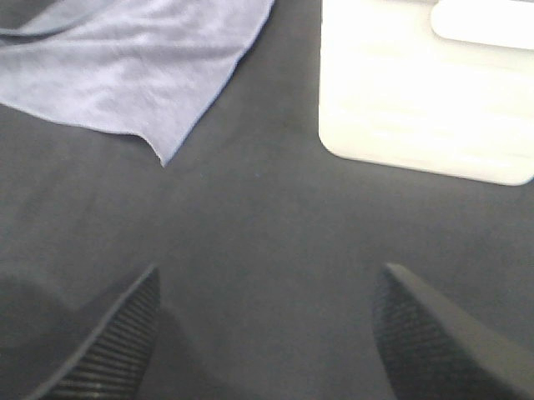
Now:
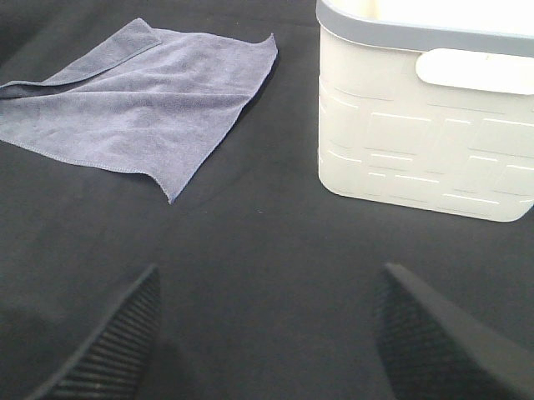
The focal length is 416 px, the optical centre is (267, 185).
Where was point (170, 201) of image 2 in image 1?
[163, 163]
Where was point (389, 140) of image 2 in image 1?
[396, 100]
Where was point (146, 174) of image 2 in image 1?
[137, 135]
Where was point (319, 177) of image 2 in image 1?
[320, 137]
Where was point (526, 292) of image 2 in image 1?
[531, 258]
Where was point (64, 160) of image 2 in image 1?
[49, 118]
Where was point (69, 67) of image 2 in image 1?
[47, 11]
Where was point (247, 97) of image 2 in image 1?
[242, 47]
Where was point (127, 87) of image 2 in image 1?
[112, 36]
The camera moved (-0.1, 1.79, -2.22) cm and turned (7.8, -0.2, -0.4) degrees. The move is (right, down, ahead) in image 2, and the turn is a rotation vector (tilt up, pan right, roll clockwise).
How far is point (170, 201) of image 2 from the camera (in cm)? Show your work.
Match in image 1: (163, 163)
Lens distortion: small
Corrected for the turn = (163, 163) rotated by (-7.8, 0.2, 0.4) degrees = (164, 219)
Parallax in y = 219 - 201 = 18 px
Pixels from centre = 219 - 185 = 34 px
Depth = (focal length * move down - pixels from centre * move ahead) / parallax = (416 * 1.79 - 34 * (-2.22)) / 18 = (744.64 - (-75.48)) / 18 = 820.12 / 18 = 45.6 cm
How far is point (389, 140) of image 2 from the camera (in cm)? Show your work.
Match in image 1: (396, 100)
Lens distortion: small
Corrected for the turn = (396, 100) rotated by (-7.8, 0.2, 0.4) degrees = (396, 159)
Parallax in y = 159 - 140 = 19 px
Pixels from centre = 159 - 185 = -26 px
Depth = (focal length * move down - pixels from centre * move ahead) / parallax = (416 * 1.79 - (-26) * (-2.22)) / 19 = (744.64 - 57.72) / 19 = 686.92 / 19 = 36.2 cm
